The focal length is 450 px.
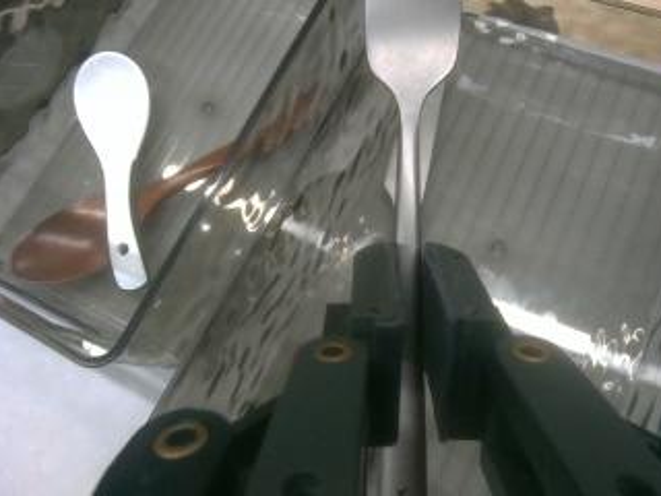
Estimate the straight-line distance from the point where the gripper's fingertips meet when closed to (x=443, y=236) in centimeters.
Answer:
11.2

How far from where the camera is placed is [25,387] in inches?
9.27

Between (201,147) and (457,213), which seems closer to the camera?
(457,213)

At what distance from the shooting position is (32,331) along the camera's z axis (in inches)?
6.22

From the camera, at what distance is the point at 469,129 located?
9.08 inches

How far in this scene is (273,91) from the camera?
0.170 m

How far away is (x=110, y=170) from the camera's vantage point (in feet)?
0.795

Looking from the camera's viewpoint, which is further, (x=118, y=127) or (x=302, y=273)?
(x=118, y=127)

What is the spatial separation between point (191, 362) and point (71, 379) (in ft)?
0.436

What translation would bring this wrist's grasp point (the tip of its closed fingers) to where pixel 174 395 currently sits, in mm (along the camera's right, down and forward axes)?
(-63, 36, 22)

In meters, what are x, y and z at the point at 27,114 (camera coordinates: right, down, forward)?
(-0.180, -0.080, 0.283)

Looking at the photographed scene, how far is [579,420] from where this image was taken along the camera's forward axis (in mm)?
52

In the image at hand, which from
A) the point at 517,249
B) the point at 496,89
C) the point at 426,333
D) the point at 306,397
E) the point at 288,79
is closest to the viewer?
the point at 306,397

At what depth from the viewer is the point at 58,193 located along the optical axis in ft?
0.872

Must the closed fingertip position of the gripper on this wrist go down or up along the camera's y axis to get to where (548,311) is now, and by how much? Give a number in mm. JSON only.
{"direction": "down", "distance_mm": 22}

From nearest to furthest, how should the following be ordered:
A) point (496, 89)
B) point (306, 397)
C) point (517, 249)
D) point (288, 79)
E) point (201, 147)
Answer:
1. point (306, 397)
2. point (288, 79)
3. point (517, 249)
4. point (496, 89)
5. point (201, 147)

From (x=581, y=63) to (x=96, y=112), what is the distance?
265 millimetres

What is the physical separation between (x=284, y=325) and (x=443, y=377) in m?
0.144

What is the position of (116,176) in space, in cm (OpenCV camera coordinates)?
(-10.9, -3.7, 24.0)

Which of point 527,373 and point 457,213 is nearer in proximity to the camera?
point 527,373

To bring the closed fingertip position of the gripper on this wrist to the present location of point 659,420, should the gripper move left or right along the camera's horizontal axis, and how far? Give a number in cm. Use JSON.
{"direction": "right", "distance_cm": 10.4}

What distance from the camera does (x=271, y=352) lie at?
20.9 cm

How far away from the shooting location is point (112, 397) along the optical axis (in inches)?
8.89

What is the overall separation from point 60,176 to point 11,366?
0.105 meters

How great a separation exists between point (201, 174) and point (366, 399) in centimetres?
20.2

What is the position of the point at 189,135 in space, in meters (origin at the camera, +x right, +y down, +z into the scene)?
(-0.079, -0.064, 0.261)

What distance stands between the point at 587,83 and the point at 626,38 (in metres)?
0.029
